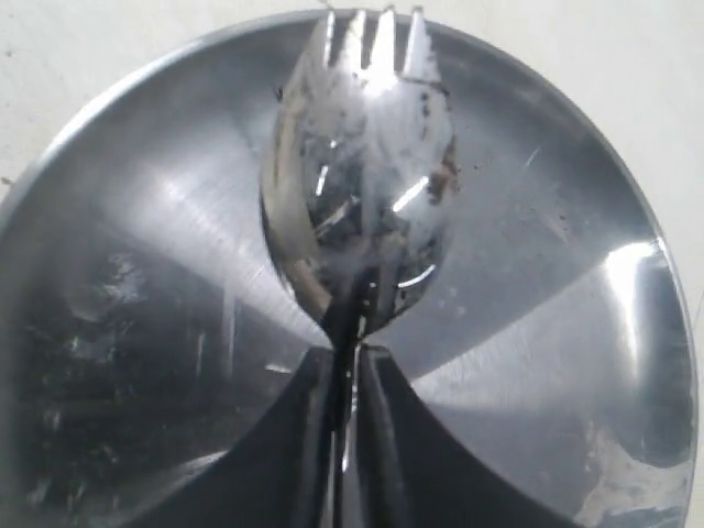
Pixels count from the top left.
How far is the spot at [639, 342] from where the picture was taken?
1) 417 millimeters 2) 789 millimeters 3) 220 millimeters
3

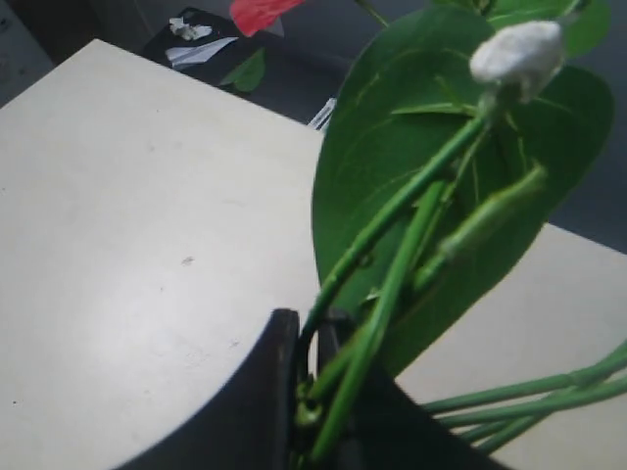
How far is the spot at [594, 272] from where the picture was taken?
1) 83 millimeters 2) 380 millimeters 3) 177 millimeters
2

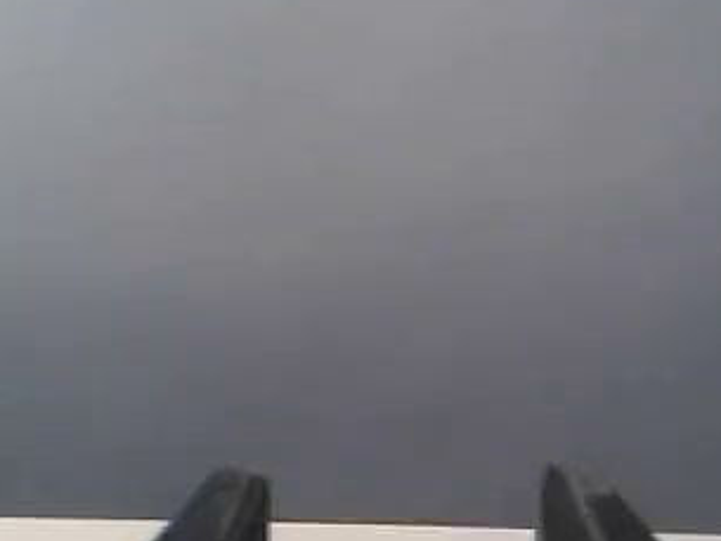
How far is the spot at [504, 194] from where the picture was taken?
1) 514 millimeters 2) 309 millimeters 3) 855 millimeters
3

